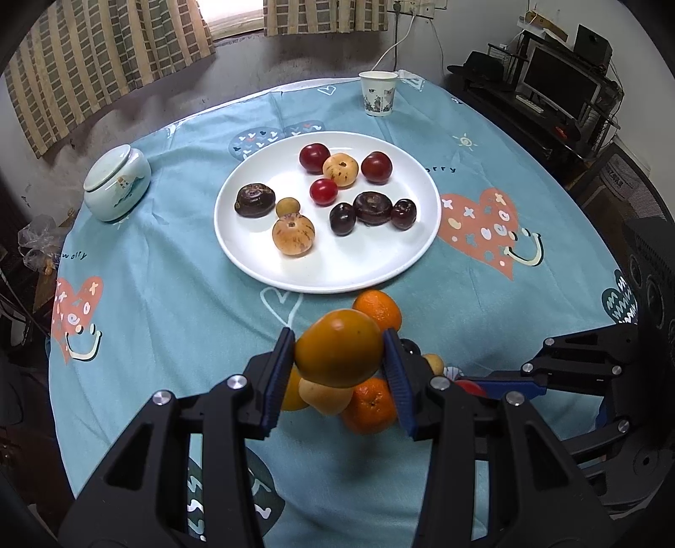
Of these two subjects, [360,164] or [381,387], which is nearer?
[381,387]

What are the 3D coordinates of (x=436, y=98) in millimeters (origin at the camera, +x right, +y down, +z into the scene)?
(222, -383, 462)

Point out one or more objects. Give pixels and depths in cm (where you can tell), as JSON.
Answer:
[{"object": "round white plate", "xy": [338, 274], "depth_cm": 24.9}, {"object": "light blue printed tablecloth", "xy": [169, 295], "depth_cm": 24.2}, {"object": "pale green lidded ceramic jar", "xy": [117, 182]}]

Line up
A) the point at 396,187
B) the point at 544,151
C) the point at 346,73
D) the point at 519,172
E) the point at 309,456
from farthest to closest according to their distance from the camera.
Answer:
the point at 346,73 > the point at 544,151 > the point at 519,172 > the point at 396,187 > the point at 309,456

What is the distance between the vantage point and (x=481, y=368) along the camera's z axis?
0.677 ft

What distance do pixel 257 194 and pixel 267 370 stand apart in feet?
0.761

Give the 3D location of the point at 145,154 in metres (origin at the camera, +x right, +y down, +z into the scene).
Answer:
(-0.401, -0.236, 0.392)

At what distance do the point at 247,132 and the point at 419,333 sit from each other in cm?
42.0

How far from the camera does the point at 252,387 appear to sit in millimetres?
76

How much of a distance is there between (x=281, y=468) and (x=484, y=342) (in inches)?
8.62

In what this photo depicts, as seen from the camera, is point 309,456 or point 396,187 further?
point 396,187

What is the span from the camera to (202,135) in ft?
1.328

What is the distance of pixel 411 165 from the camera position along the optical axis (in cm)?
30.4

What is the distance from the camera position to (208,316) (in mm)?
231

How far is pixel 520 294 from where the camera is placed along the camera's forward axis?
0.243 m

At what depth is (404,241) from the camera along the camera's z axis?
0.266 metres

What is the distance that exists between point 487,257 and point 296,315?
0.223 m

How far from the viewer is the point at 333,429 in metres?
0.183
